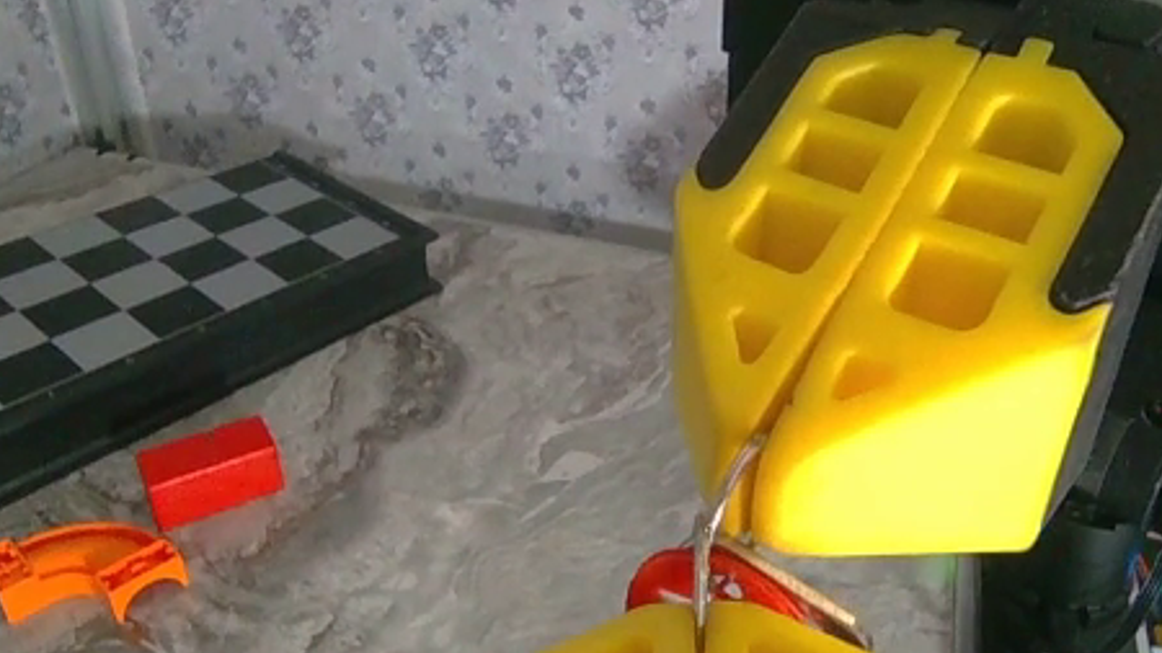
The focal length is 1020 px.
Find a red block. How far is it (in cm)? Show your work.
Position in the image: (200, 476)
Edges: (199, 434), (224, 510)
Span in the image = sqrt((224 - 199)^2 + (510 - 434)^2) = 80 px
Actual span ≈ 3.9 cm
Distance from the camera = focal length * actual span / span in the image = 1020 * 3.9 / 80 = 49.7 cm
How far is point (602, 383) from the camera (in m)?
0.602
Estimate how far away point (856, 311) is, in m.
0.106
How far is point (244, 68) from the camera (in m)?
0.840
